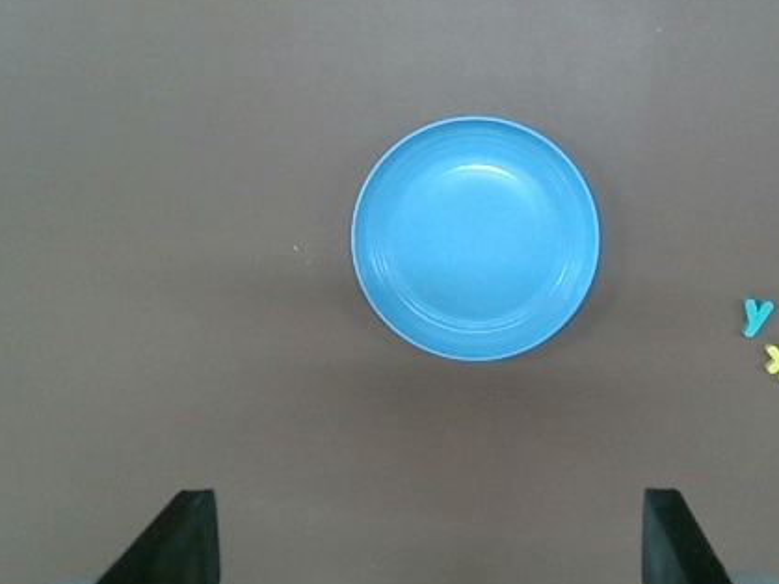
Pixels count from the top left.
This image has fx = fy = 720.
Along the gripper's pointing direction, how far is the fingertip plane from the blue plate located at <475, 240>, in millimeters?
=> 435 mm.
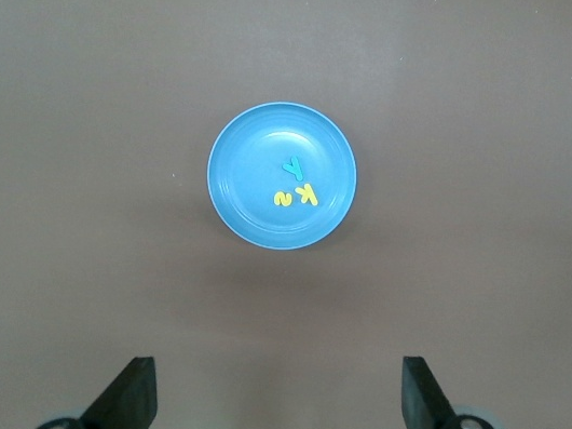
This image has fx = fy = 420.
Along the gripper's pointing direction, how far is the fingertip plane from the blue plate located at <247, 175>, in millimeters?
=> 418 mm.
